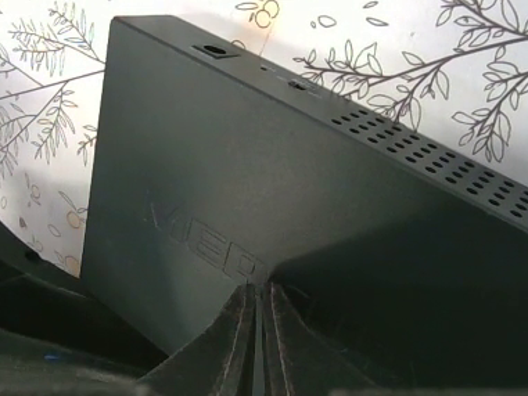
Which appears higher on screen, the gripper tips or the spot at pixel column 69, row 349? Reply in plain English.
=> The gripper tips are higher in the image.
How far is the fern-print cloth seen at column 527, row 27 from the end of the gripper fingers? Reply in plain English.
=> The straight-line distance between the gripper tips and the fern-print cloth seen at column 527, row 27 is 9.2 cm.
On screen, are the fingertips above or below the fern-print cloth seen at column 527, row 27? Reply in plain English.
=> In the image, the fingertips are below the fern-print cloth seen at column 527, row 27.
